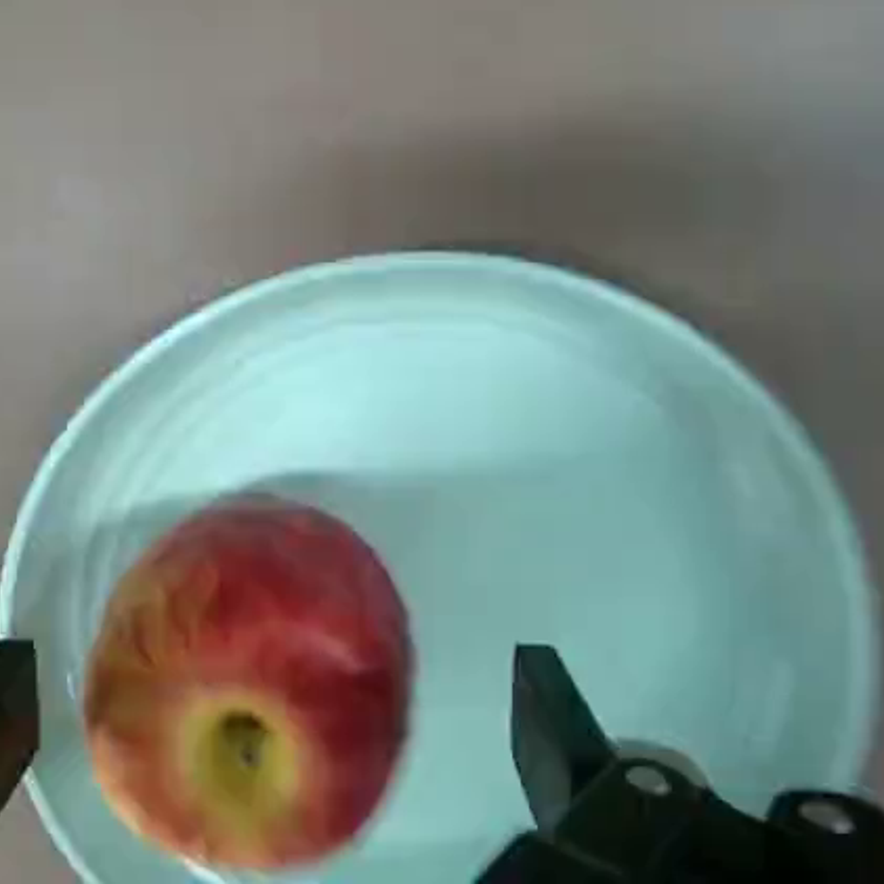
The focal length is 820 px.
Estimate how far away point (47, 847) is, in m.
0.239
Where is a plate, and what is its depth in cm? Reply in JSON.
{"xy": [567, 475], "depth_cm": 19.4}
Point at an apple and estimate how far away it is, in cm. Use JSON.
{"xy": [250, 668], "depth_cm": 14.7}
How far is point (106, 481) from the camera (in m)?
0.198
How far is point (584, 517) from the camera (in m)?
0.196
